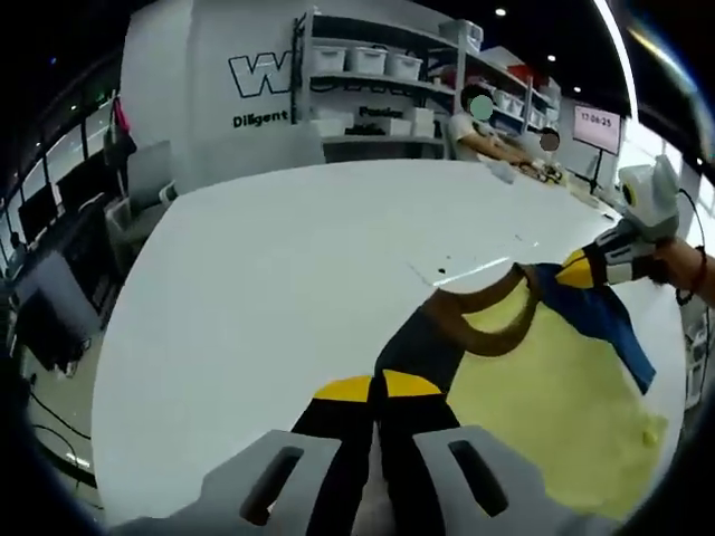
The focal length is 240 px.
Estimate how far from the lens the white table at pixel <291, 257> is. 31.0 centimeters
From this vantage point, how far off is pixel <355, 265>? 30.2 centimeters
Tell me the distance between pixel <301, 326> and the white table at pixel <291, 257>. 11.9 centimeters
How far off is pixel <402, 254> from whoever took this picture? 32.5 centimeters
